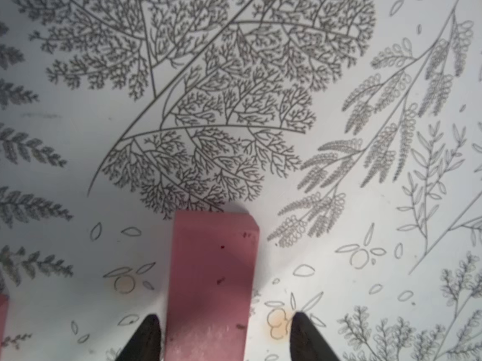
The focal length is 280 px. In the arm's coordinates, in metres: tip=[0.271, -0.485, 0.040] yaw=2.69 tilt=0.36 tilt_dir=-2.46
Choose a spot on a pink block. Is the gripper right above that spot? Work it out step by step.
Pink block: at (216, 239)
Going straight down, the gripper lands at: (221, 325)
Error right in the image ~ -0.002 m
Error up in the image ~ 0.029 m
Image right, in the arm's axes = (cos(yaw), sin(yaw)) = (cos(2.69), sin(2.69)) = (-0.900, 0.436)
Image up, in the arm's axes = (-sin(yaw), cos(yaw)) = (-0.436, -0.900)
Move = error right * image right + error up * image up = -0.002 * (-0.900, 0.436) + 0.029 * (-0.436, -0.900) = (-0.011, -0.027) m
Goal = tip + move = (0.271, -0.485) + (-0.011, -0.027) = (0.260, -0.512) m
Length of the move = sqrt((-0.011)**2 + (-0.027)**2) = 0.029 m
Lined up (within 0.02 m)? 0.029 >= 0.02, so no
